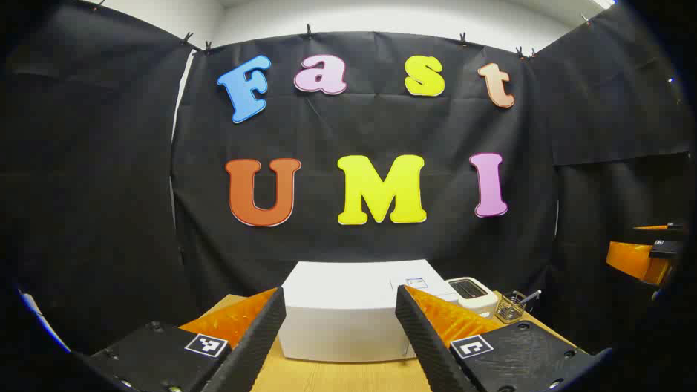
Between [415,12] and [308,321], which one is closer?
[308,321]

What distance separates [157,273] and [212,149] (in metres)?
0.645

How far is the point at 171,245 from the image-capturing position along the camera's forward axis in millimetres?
768

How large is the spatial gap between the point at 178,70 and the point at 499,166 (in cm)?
151.4

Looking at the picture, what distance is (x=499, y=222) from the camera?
859mm

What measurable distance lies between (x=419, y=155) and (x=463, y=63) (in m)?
0.616

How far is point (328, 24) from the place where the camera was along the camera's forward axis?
0.891 meters

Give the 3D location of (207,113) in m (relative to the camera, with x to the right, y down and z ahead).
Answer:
(-0.619, -0.403, 0.845)

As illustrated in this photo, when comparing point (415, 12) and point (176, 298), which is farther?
point (415, 12)

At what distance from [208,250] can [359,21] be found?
4.679 ft

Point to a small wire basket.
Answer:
[509, 308]

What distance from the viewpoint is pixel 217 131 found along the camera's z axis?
2.815ft

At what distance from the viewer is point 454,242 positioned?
878 mm

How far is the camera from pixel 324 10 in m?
0.886

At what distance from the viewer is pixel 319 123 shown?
0.887 meters

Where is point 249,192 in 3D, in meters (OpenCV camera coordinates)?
(-0.389, -0.012, 0.871)

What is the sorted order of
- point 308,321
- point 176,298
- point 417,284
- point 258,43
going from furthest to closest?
point 258,43, point 176,298, point 417,284, point 308,321

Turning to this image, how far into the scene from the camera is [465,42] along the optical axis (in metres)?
0.875
